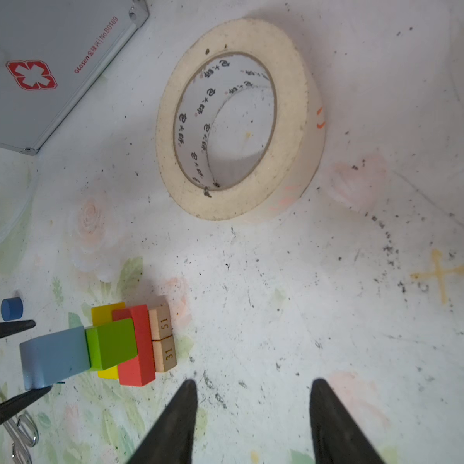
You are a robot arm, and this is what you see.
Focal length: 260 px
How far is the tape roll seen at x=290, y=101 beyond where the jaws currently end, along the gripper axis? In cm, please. about 9.7 cm
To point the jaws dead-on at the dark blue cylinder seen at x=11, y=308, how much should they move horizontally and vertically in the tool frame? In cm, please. left by 34.1 cm; down by 15.2 cm
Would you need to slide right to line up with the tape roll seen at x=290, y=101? yes
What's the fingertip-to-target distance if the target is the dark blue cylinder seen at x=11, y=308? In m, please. about 0.440 m
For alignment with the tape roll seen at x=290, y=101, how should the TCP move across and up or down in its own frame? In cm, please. right by 2.2 cm; up by 9.0 cm
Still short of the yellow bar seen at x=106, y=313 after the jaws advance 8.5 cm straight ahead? yes
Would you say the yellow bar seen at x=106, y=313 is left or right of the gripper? left
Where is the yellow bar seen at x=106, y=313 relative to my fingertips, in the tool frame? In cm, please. left by 13.0 cm; down by 6.8 cm; forward by 12.2 cm
